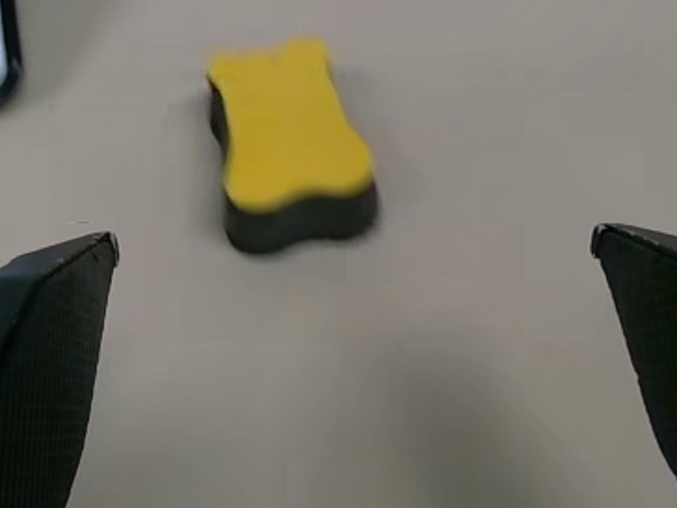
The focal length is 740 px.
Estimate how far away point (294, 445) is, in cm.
13.7
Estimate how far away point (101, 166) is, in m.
0.215
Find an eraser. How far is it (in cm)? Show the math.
Pixel: (300, 183)
Opposite edges: (224, 154), (357, 135)
Size in pixels = √((357 - 224)² + (154 - 135)²) = 134 px
True size ≈ 3.3 cm
Distance from the camera = focal length × true size / size in pixels = 740 × 3.3 / 134 = 18.2 cm
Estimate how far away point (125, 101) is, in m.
0.238
